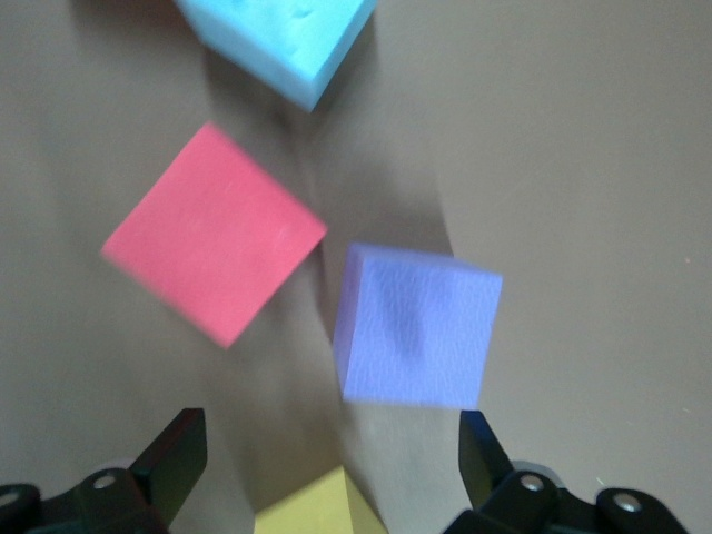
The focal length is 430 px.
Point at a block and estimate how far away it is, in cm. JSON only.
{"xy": [216, 236], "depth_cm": 16.3}
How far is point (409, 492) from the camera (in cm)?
26.3
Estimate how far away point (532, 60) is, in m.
0.225
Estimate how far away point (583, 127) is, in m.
0.235
